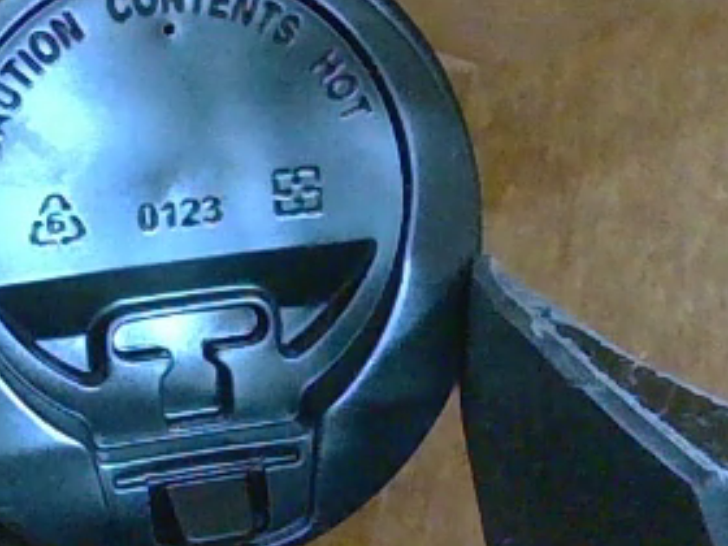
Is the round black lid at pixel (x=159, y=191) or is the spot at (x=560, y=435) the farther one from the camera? The round black lid at pixel (x=159, y=191), it's more distant.
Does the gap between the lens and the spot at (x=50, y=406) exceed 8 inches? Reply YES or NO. NO
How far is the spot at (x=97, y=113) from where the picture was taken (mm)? Roughly 112 millimetres.
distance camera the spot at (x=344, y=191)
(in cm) I'd estimate 12 centimetres.
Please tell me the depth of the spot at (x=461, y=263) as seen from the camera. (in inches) Depth: 5 inches.
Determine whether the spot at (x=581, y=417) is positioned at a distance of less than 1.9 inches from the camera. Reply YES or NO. NO
